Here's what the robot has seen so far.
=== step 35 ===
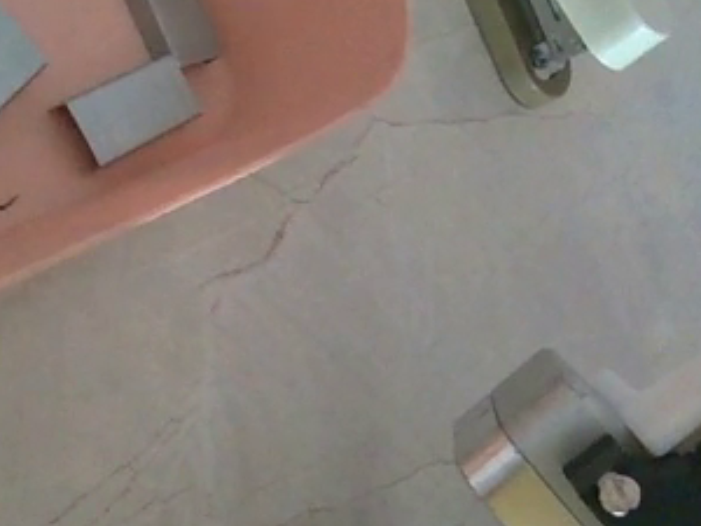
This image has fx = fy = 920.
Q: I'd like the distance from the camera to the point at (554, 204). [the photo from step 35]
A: I'd estimate 27.1 cm.
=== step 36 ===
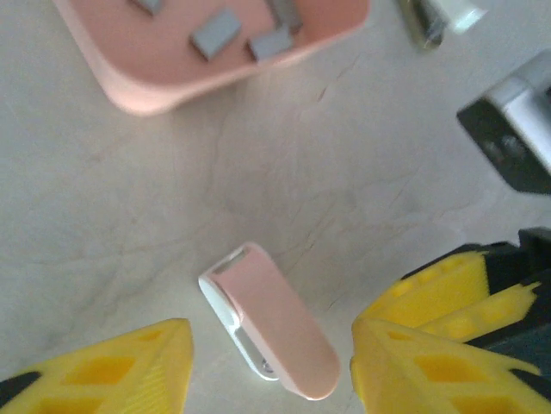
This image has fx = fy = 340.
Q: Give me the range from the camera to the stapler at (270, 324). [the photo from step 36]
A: Roughly 12.9 cm from the viewpoint.
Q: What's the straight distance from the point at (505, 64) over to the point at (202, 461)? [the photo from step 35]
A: ~14.7 cm
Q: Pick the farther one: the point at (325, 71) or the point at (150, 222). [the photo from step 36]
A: Farther: the point at (325, 71)
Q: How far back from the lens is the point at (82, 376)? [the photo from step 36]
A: It's about 6.6 cm away.
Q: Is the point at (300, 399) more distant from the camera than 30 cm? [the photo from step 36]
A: no
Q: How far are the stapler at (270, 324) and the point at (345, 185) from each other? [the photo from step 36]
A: I get 10.1 cm.
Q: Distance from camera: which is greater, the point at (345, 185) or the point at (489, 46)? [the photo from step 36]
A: The point at (489, 46) is more distant.
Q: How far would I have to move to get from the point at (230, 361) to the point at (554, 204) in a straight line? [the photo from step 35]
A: 13.0 cm or so.
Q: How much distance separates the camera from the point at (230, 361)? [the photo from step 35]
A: The point at (230, 361) sits about 17.8 cm away.
